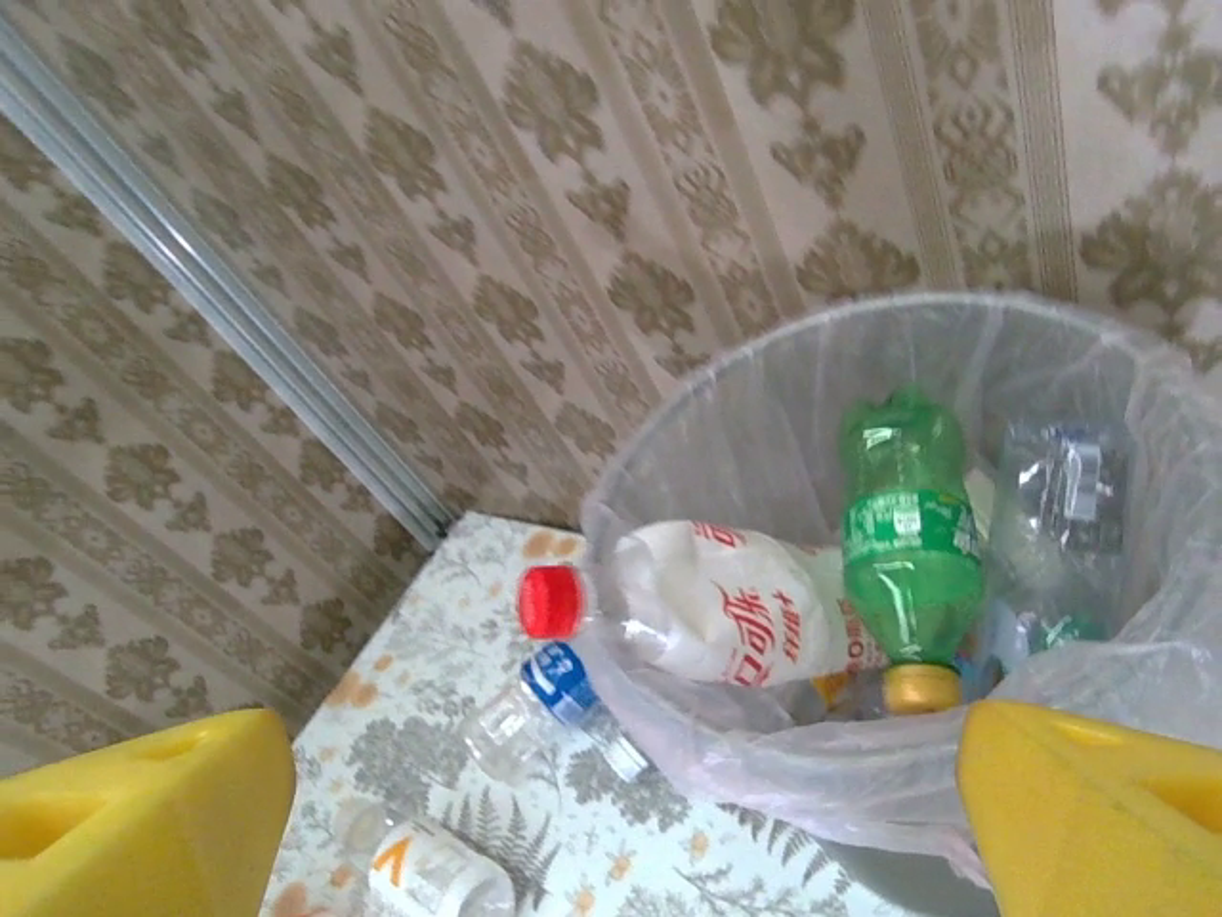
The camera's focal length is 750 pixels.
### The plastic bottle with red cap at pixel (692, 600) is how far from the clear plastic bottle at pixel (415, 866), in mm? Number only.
373

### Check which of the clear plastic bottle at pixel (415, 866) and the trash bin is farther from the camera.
clear plastic bottle

